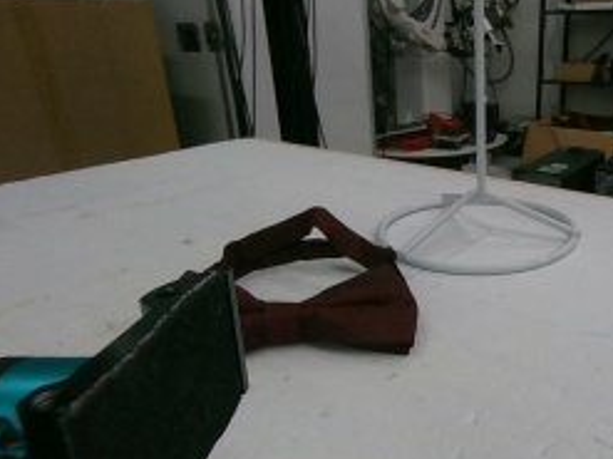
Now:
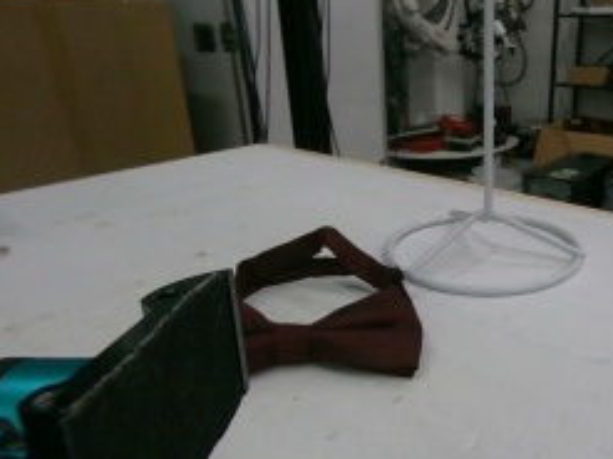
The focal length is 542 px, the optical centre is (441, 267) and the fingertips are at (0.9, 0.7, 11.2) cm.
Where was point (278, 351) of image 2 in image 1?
[267, 330]
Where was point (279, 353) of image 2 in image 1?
[269, 333]
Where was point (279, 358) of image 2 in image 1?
[269, 338]
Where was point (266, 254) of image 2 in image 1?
[254, 236]
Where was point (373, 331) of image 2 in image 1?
[366, 307]
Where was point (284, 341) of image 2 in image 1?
[274, 319]
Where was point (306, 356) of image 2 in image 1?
[297, 334]
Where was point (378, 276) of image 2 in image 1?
[370, 255]
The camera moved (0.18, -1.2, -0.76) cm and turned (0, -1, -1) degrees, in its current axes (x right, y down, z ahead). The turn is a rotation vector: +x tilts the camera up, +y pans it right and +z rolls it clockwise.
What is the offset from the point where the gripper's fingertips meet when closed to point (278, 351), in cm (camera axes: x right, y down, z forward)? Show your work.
In image 1: (267, 330)
Lens distortion: small
With the camera's turn undone = (267, 330) rotated by (0, 1, 1) degrees = (276, 327)
Disparity in y = 327 - 351 = -24 px
Pixels from centre = 327 - 267 = 60 px
Depth = (focal length · move down - pixels from centre · move ahead) / disparity = (542 · (-1.2) - 60 · (-0.76)) / (-24) = (-650.4 - (-45.6)) / (-24) = -604.8 / (-24) = 25.2 cm
Right of the camera = (x - centre x) · depth / focal length = (278 - 441) · 25.2 / 542 = -7.6 cm
Down from the camera = (y - centre y) · depth / focal length = (351 - 267) · 25.2 / 542 = 3.9 cm
From the fingertips = (right, down, depth) - fingertips = (-7.6, 3.9, 25.2) - (0.9, 0.7, 11.2) = (-8.5, 3.2, 14.0) cm
Would the fingertips close on that exact spot? no
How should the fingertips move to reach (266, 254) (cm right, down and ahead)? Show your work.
In image 1: (254, 236)
Lens distortion: small
With the camera's turn undone = (254, 236) rotated by (0, 1, 1) degrees = (265, 233)
Disparity in y = 233 - 254 = -21 px
Pixels from centre = 233 - 267 = -34 px
Depth = (focal length · move down - pixels from centre · move ahead) / disparity = (542 · (-1.2) - (-34) · (-0.76)) / (-21) = (-650.4 - 25.84) / (-21) = -676.24 / (-21) = 32.2 cm
Right of the camera = (x - centre x) · depth / focal length = (266 - 441) · 32.2 / 542 = -10.4 cm
Down from the camera = (y - centre y) · depth / focal length = (254 - 267) · 32.2 / 542 = -0.8 cm
From the fingertips = (right, down, depth) - fingertips = (-10.4, -0.8, 32.2) - (0.9, 0.7, 11.2) = (-11.3, -1.5, 21.0) cm
Would the fingertips close on that exact spot? no
